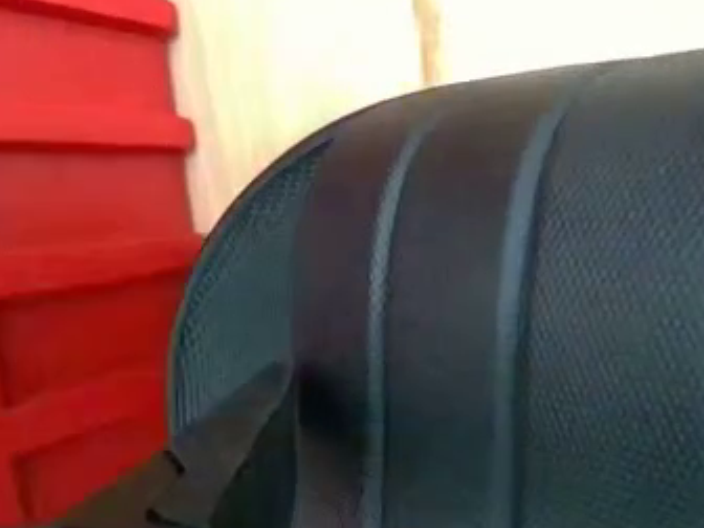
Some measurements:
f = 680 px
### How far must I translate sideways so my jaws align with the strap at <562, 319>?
Right: 13mm.

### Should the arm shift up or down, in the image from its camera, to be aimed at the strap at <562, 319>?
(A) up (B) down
A

